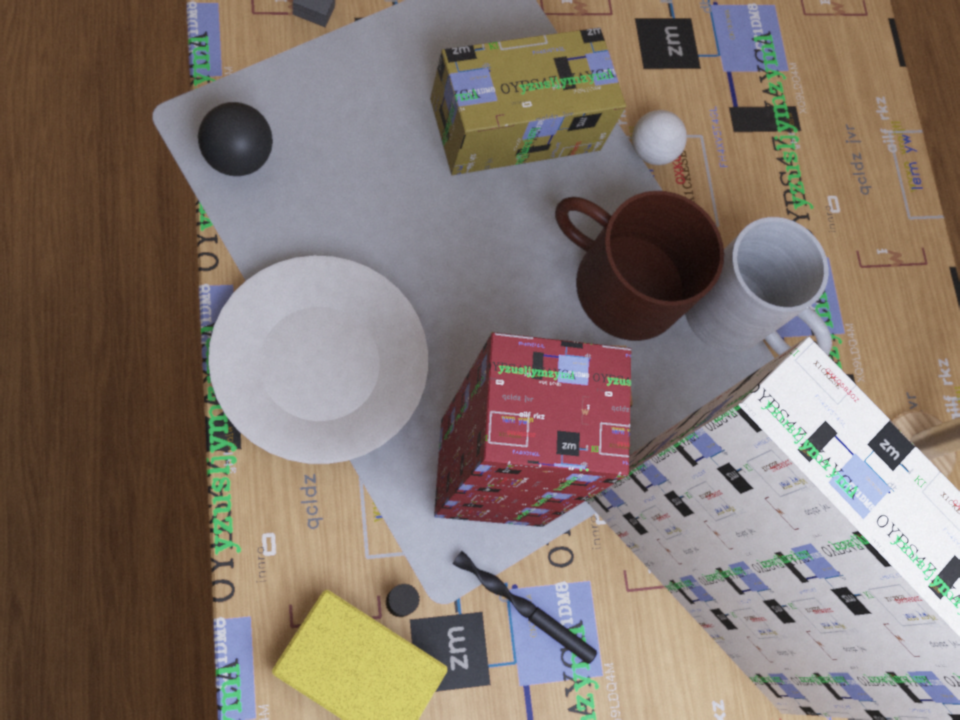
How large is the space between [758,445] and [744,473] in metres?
0.035

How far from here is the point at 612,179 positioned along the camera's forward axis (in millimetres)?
829

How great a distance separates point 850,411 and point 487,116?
1.171ft

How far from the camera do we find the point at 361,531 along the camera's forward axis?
720 millimetres

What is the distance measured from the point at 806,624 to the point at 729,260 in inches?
9.87

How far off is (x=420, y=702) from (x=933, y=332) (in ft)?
1.611

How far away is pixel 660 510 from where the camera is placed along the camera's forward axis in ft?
2.146

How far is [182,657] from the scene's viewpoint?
1.434 meters

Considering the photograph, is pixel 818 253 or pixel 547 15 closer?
pixel 818 253

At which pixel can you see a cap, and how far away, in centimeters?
(402, 600), 68.5 centimeters

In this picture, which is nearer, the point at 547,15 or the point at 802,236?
the point at 802,236

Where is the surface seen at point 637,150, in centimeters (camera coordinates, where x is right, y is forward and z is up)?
(12.1, 81.9, 16.1)

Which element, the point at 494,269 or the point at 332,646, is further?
the point at 494,269

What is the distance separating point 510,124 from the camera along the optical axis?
29.49 inches

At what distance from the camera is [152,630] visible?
143.8 centimetres

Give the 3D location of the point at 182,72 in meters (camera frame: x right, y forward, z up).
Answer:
(-0.468, 1.678, 0.452)

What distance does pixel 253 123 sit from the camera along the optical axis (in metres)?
0.739

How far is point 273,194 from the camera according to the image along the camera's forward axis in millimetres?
778
